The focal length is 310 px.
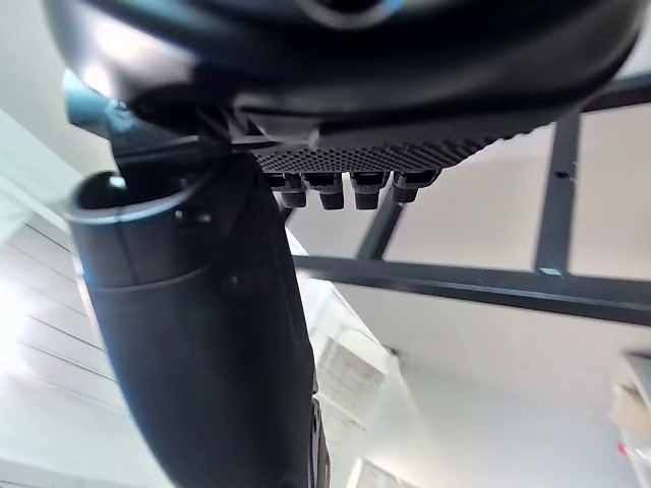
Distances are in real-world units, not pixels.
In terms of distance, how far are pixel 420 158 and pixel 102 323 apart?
0.243 feet

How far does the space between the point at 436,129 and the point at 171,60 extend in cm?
4.2

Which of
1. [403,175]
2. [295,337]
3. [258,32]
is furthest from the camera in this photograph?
[403,175]

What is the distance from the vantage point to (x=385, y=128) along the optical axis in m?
0.052

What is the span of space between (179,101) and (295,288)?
1.75 inches

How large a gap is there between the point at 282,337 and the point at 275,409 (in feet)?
0.051

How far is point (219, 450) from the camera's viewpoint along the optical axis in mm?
62

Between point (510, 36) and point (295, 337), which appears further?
point (295, 337)

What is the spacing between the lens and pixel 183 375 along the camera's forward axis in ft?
0.180

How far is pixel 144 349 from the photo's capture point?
5.3 centimetres

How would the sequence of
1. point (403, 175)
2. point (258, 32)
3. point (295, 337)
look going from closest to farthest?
point (258, 32) → point (295, 337) → point (403, 175)

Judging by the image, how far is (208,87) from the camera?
4.5cm

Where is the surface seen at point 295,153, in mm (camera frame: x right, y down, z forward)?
(-8, -21, 67)

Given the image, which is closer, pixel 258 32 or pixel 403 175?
pixel 258 32

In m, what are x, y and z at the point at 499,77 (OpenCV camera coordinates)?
(0.024, -0.025, 0.045)

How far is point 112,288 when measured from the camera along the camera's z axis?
0.160 ft

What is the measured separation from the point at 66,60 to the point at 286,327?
61 mm

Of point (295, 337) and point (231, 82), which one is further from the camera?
point (295, 337)

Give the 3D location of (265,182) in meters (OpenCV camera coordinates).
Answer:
(-0.014, -0.014, 0.065)

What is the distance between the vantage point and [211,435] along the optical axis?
6.0 centimetres

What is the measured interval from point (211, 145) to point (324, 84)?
0.068 feet

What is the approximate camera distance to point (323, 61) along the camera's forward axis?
1.64 inches

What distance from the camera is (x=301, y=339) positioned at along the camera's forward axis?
0.076 m
